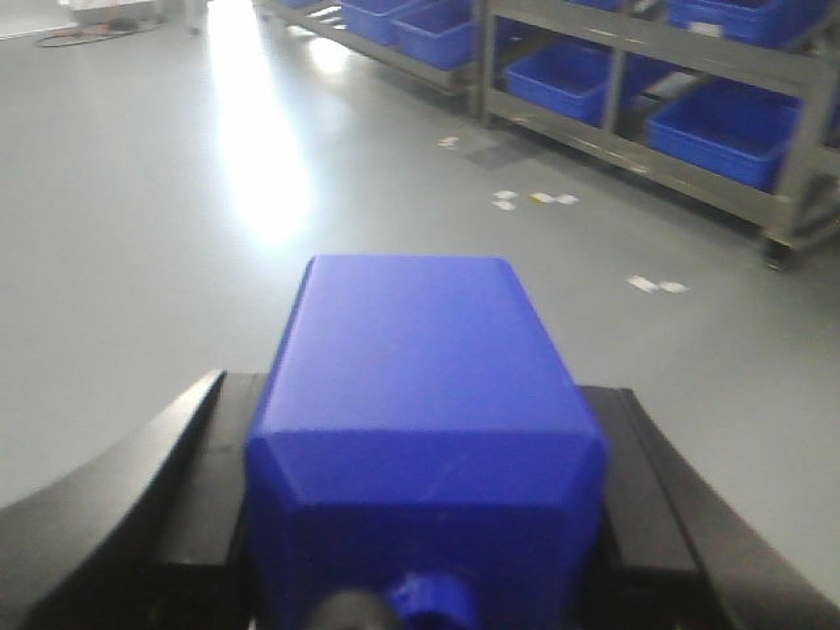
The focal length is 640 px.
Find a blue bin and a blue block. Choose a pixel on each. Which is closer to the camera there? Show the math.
Blue bin: at (765, 22), depth ≈ 176.0 cm
Blue block: at (427, 446), depth ≈ 7.9 cm
Compare the depths: 7.9 < 176.0
Closer: blue block
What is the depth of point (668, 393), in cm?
148.3
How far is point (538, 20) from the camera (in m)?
2.361
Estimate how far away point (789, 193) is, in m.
1.794
